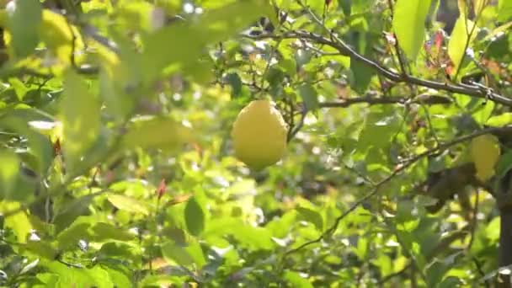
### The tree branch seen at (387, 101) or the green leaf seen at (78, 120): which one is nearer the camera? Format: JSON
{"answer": "green leaf"}

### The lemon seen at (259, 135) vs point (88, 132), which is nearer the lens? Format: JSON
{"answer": "point (88, 132)"}

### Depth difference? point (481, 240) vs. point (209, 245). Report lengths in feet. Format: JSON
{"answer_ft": 1.2}

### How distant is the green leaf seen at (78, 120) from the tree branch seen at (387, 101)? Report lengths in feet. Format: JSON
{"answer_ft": 3.8}

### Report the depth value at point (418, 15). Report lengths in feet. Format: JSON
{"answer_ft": 5.2}

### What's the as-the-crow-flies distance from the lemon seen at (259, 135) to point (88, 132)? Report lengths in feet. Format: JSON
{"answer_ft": 2.1}

